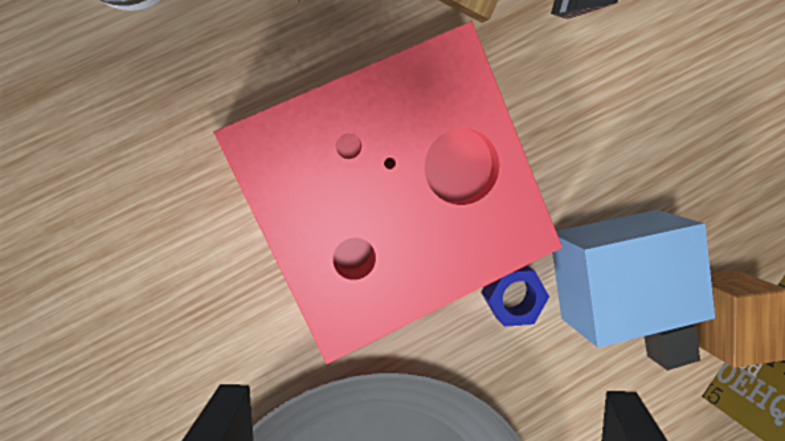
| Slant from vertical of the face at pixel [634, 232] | 1° |
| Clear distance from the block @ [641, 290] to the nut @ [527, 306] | 0.5 inches |
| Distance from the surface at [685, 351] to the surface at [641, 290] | 2.8 inches |
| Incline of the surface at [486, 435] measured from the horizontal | 29° |
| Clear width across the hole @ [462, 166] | 1.6 inches |
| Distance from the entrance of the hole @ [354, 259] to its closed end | 0.9 inches |
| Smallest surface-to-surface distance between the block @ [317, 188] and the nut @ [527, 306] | 0.2 inches |
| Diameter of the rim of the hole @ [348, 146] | 0.5 inches |
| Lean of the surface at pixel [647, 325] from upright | 90° |
